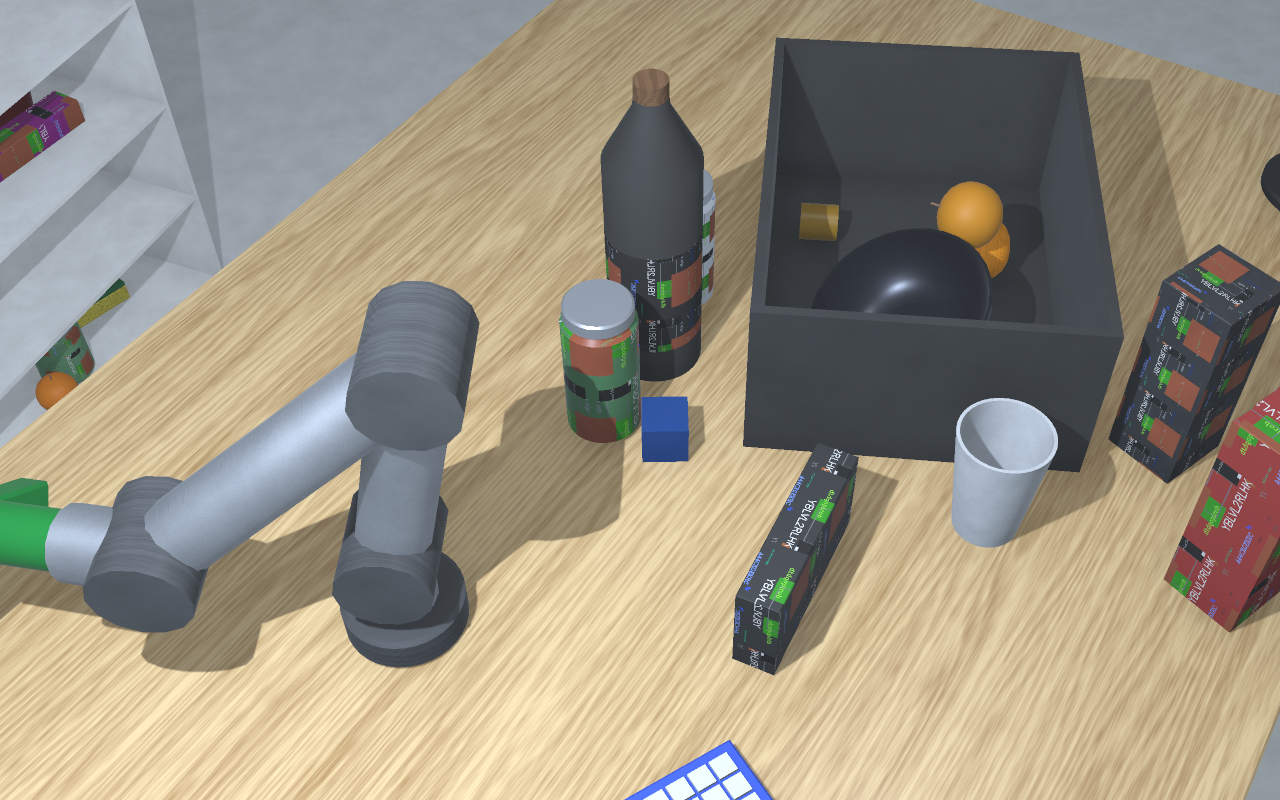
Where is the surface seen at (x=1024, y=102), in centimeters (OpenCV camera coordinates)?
(39.2, -30.3, 143.7)

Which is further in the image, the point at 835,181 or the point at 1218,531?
the point at 835,181

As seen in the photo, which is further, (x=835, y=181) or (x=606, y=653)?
(x=835, y=181)

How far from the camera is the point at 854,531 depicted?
1.218 metres

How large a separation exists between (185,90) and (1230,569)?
220.9 cm

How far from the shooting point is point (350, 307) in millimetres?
1419

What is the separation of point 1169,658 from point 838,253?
0.532m

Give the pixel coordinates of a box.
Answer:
[1194, 361]

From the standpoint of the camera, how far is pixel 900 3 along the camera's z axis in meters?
1.771

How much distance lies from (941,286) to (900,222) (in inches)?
6.17

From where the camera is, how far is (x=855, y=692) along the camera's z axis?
1111mm

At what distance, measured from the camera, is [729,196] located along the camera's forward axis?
152.4 centimetres

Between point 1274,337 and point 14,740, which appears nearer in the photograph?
point 14,740

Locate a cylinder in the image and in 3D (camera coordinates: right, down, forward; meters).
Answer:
(819, 221), at (0.183, -0.182, 1.441)

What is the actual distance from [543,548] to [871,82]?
599 millimetres

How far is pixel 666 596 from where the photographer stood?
3.859 feet

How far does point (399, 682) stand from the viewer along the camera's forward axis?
1.126 m

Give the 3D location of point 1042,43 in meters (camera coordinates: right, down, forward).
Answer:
(0.486, -0.431, 1.705)

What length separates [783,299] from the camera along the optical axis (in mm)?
1410
